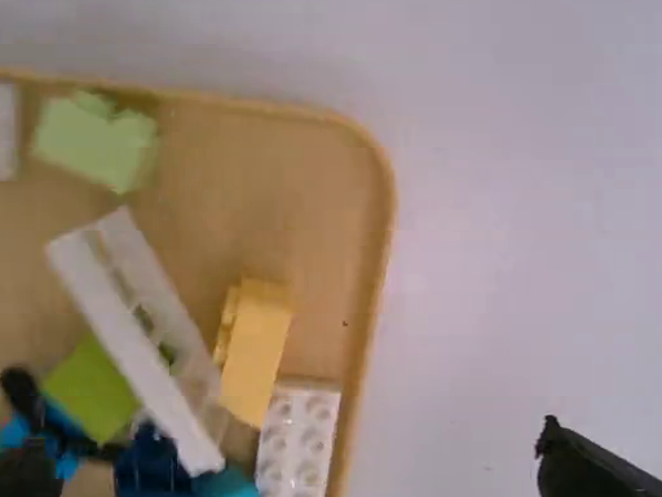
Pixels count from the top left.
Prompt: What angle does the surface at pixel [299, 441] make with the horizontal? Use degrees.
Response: 5

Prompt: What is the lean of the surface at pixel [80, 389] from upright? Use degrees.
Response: 81

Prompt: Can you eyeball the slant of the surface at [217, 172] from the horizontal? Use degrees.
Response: 0

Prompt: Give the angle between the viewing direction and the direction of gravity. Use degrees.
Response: 14

